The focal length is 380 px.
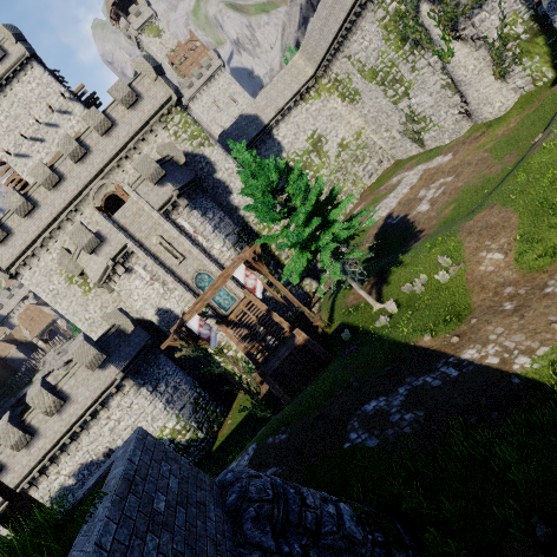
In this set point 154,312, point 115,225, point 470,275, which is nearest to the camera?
point 470,275

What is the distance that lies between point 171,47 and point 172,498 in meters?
88.5

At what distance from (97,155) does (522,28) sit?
101ft

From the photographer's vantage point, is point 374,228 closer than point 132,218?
No

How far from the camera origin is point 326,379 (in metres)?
15.9

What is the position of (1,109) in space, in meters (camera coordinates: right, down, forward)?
(-28.21, -17.02, 39.94)

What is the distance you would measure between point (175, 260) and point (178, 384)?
9.53 metres

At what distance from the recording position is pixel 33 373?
2354 inches

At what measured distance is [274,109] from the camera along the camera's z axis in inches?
1674

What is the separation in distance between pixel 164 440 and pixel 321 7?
38.2m

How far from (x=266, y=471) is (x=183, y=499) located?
782 cm

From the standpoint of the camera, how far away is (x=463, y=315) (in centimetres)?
1499

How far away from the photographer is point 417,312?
17.0m

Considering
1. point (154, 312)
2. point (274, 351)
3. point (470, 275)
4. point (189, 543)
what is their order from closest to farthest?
point (189, 543)
point (470, 275)
point (274, 351)
point (154, 312)

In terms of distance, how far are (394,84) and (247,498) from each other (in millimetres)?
38845

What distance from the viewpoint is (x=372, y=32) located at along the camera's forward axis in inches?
1346

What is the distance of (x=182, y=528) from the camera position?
4700 mm

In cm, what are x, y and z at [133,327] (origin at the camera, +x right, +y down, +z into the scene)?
(-1033, 359, 2658)

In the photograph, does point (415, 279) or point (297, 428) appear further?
point (415, 279)

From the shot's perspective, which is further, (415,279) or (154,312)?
(154,312)

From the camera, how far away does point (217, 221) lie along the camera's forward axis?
3129 cm

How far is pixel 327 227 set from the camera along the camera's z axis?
19.5m

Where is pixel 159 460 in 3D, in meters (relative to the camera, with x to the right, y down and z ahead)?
(-1.91, 2.95, 5.79)
